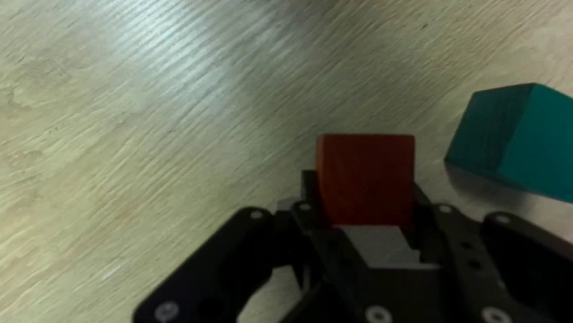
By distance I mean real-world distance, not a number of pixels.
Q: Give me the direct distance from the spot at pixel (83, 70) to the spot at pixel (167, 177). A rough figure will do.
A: Straight-line distance, the spot at pixel (83, 70) to the spot at pixel (167, 177): 8 cm.
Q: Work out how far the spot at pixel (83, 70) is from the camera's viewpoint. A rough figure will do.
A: Measured from the camera, the spot at pixel (83, 70) is 19 cm away.
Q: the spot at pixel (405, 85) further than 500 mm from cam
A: No
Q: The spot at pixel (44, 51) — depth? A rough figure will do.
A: The depth of the spot at pixel (44, 51) is 19 cm.
